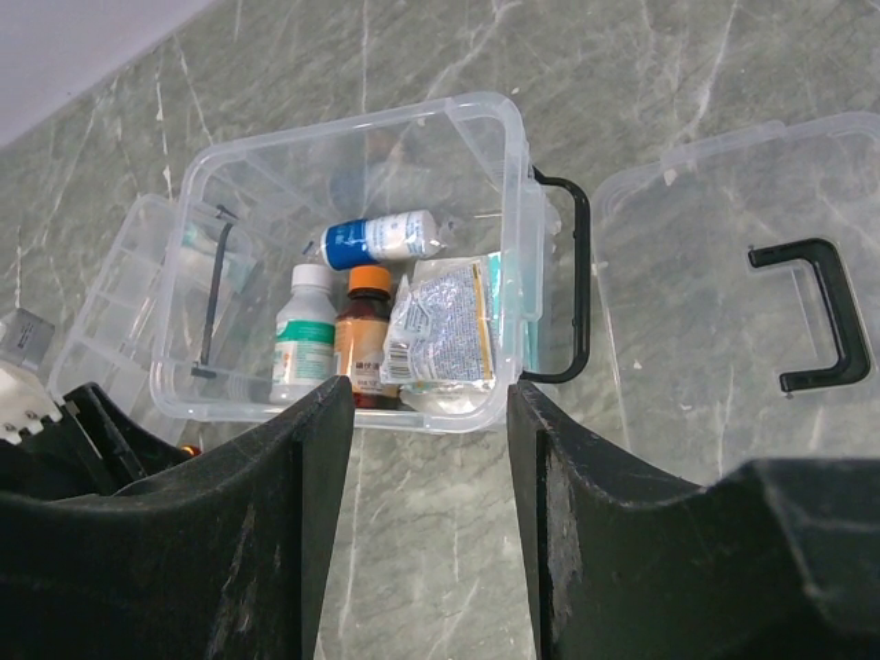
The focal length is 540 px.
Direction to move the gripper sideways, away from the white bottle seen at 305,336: right.
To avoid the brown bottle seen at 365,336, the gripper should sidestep right.
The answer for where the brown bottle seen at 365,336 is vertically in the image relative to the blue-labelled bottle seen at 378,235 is down.
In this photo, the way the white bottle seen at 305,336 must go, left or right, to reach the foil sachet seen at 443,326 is right.
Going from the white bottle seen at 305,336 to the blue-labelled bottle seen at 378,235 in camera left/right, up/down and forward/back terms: 4.9 cm to the right, 7.0 cm up and 0.8 cm forward.
